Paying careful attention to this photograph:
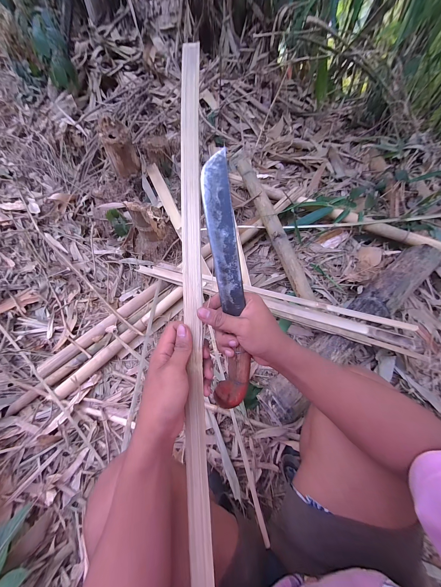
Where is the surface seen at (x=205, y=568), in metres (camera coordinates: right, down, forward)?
(-0.017, 0.312, 0.233)

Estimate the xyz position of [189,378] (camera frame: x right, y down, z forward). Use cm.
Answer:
(-4.0, 10.9, 26.5)

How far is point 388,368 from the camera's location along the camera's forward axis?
2.092ft

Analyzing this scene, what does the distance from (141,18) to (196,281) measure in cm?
175.1

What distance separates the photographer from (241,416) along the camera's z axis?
2.016 ft

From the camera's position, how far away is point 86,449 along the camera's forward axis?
1.984 feet

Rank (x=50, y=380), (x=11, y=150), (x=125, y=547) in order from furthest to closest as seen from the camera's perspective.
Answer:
(x=11, y=150) > (x=50, y=380) > (x=125, y=547)

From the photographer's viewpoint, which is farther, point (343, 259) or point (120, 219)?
point (120, 219)

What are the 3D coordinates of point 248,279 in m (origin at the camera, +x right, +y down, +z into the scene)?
(0.108, -0.054, 0.798)

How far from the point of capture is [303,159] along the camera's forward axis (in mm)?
1097

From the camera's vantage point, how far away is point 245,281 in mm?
803

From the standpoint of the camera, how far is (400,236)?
0.840 m

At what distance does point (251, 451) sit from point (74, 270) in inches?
38.84

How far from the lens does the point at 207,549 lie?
0.235 m

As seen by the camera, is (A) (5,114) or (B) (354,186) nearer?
(B) (354,186)

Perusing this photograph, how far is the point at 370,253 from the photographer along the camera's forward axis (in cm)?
87.0

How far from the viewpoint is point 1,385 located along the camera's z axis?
0.703 m

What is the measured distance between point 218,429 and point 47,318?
2.621 ft

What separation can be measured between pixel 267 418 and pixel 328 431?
350mm

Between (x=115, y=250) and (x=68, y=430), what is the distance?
0.715m

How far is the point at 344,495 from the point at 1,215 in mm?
1644

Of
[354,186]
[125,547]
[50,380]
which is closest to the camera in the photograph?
[125,547]

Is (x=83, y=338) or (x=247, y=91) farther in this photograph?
(x=247, y=91)
